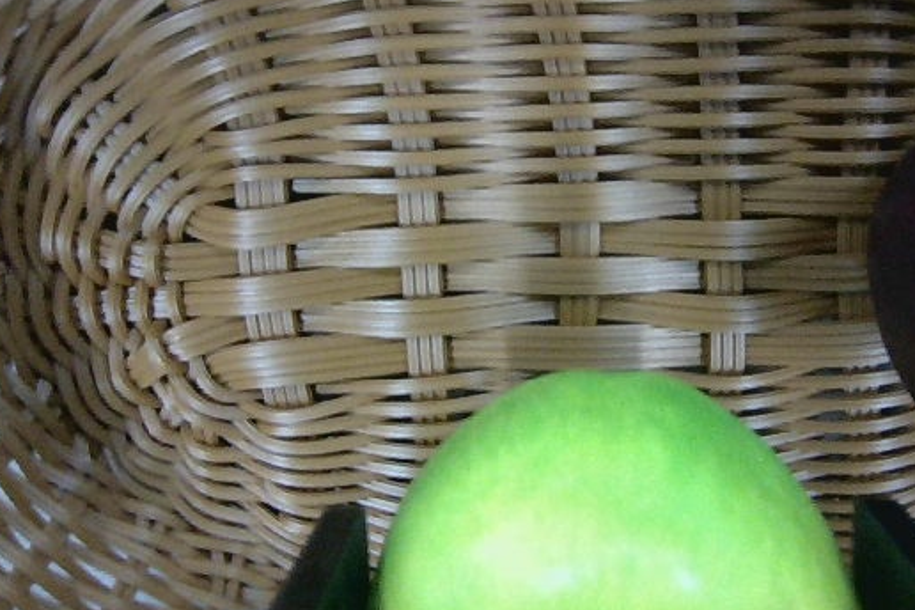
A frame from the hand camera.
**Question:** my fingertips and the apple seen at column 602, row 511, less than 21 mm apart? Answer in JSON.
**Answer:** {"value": false}

